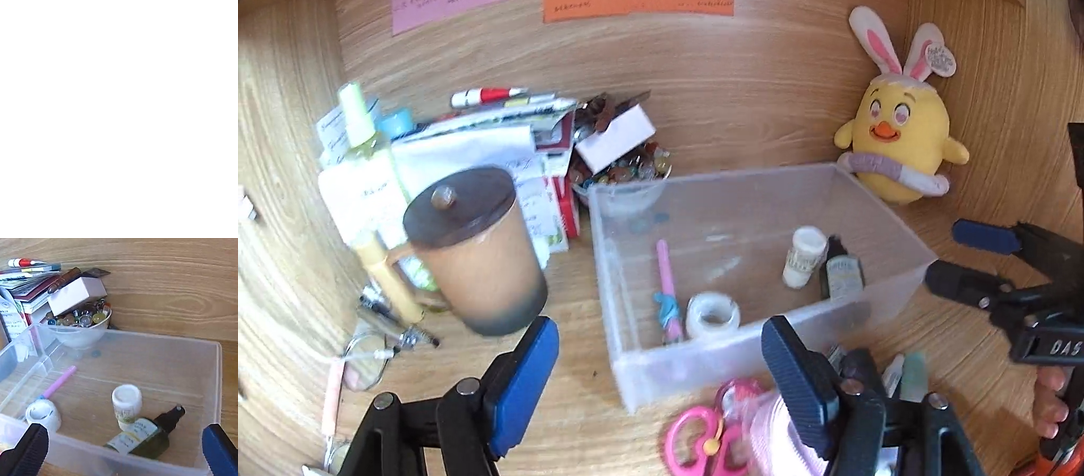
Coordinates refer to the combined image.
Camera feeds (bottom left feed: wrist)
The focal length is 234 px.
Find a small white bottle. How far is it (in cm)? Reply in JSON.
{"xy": [126, 403], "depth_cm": 22.1}
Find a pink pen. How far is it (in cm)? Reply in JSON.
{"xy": [60, 380], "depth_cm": 32.0}
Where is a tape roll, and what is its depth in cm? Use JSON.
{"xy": [42, 414], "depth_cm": 25.5}
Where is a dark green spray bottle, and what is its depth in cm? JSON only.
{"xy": [147, 435], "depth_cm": 19.9}
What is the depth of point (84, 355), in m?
0.33
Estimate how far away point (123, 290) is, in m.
0.38
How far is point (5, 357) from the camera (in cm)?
27.1
